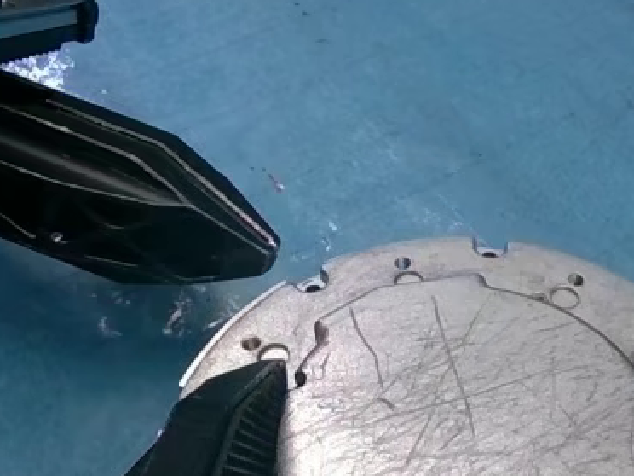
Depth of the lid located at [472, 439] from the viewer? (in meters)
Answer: About 0.088 m.
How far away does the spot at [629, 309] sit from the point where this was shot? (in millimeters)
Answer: About 107 mm.
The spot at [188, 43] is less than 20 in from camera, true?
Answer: Yep.
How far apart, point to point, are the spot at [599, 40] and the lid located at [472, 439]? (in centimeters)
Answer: About 19.5 cm.
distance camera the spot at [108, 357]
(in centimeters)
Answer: About 16.0 cm.
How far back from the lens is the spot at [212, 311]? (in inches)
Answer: About 6.6 in.
